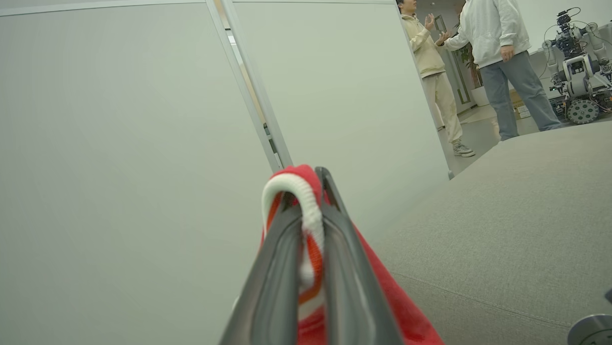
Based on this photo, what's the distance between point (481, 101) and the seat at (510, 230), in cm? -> 489.6 centimeters
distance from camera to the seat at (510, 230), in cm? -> 50.5 centimeters
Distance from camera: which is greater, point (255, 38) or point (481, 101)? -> point (481, 101)
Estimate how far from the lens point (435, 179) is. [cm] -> 135.0 centimeters
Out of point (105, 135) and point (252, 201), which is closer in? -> point (105, 135)
